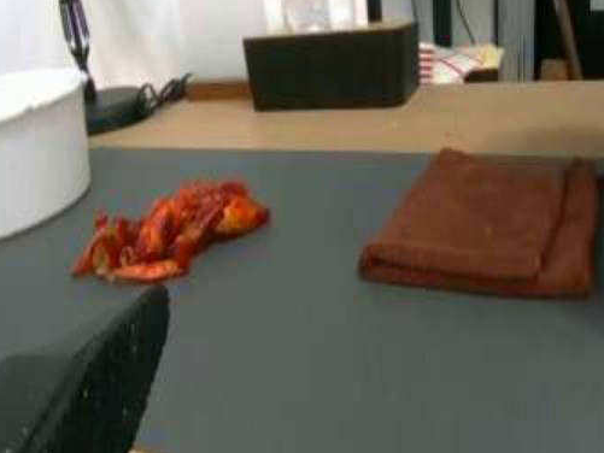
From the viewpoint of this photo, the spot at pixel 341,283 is 17 in away.
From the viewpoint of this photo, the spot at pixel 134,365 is 4 in away.
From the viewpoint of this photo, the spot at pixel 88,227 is 24 in away.
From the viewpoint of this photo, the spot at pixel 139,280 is 19 in away.
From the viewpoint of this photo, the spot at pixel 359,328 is 15 in away.
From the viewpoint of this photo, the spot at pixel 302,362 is 14 in away.
